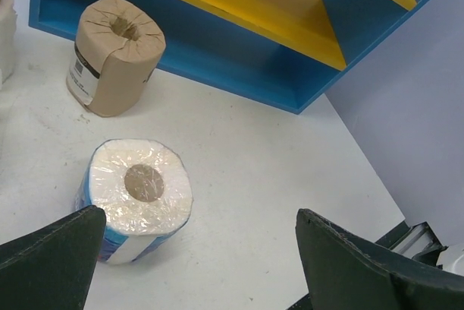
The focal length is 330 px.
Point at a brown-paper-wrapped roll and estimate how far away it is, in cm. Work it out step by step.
Position in the image: (120, 37)
Edges: (76, 39), (148, 77)
Size in pixels = √((148 - 76)² + (77 - 39)²) = 81 px
Real size ≈ 9.5 cm
Distance = focal length · real size / size in pixels = 330 · 9.5 / 81 = 38.7 cm
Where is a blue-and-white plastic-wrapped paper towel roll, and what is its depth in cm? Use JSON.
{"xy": [136, 185], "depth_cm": 31.1}
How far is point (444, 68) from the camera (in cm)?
64.5
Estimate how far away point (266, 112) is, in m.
0.647
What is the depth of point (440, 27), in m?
0.635
